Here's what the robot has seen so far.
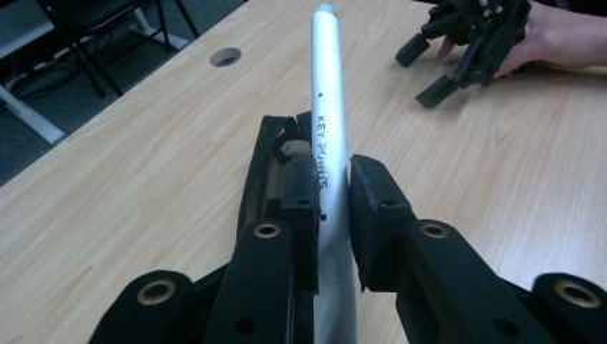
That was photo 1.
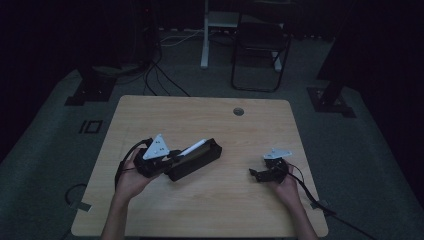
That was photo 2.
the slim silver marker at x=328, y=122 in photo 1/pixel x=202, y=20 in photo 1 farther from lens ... pixel x=202, y=20 in photo 1
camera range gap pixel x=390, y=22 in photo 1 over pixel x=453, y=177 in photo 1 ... 17.2cm
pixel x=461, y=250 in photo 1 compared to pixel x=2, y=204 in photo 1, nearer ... pixel x=461, y=250 in photo 1
